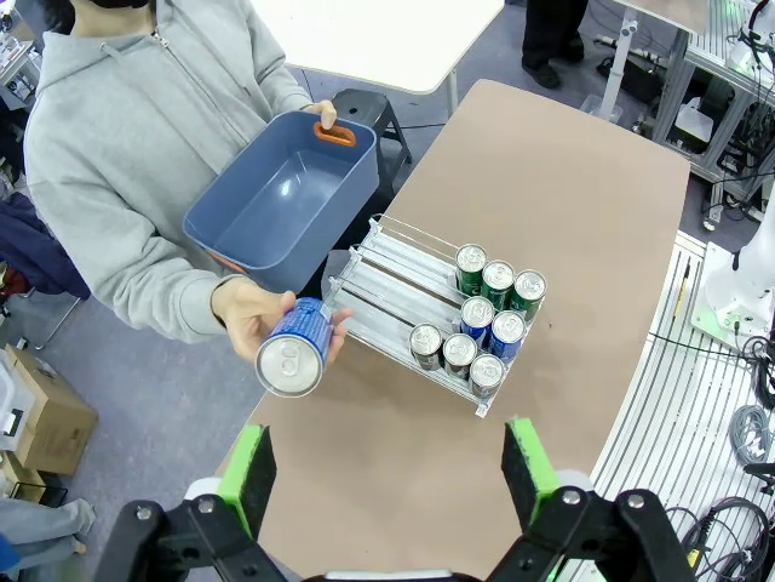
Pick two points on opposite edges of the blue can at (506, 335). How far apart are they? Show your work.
True size ≈ 4.8 cm
Opposite edges: (492, 331), (522, 341)
Size in pixels = √((522 − 492)² + (341 − 331)²) = 32 px
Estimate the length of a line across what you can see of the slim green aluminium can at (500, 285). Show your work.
True size ≈ 4.8 cm
Opposite edges: (482, 285), (512, 285)
Size in pixels = 512 − 482 = 30 px
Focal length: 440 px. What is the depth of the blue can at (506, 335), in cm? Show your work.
Distance = focal length × true size / size in pixels = 440 × 4.8 / 32 = 66.0 cm
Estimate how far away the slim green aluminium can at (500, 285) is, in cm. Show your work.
Distance = focal length × true size / size in pixels = 440 × 4.8 / 30 = 70.4 cm
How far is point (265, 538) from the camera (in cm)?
69.0
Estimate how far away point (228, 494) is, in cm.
9.8
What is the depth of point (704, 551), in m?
0.616
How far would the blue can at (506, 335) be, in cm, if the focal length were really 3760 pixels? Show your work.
Distance = focal length × true size / size in pixels = 3760 × 4.8 / 32 = 564.0 cm
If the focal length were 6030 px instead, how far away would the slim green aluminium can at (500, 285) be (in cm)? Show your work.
Distance = focal length × true size / size in pixels = 6030 × 4.8 / 30 = 964.8 cm
